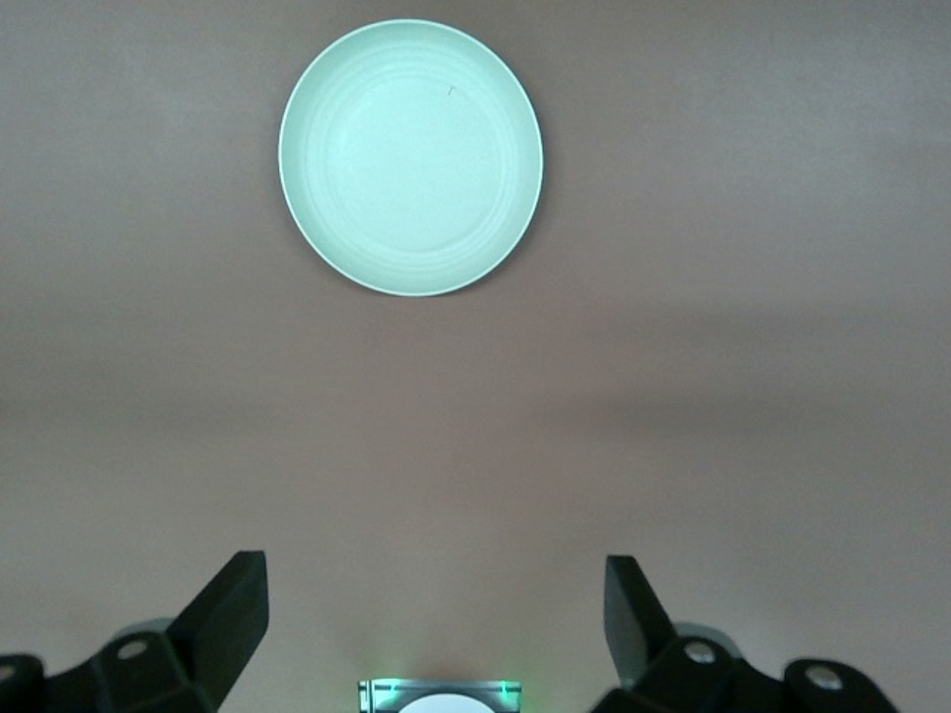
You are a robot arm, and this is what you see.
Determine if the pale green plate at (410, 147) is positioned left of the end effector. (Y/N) Y
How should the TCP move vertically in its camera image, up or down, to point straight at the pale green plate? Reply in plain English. Seen from the hand camera, aiming at the pale green plate calls for a shift up.
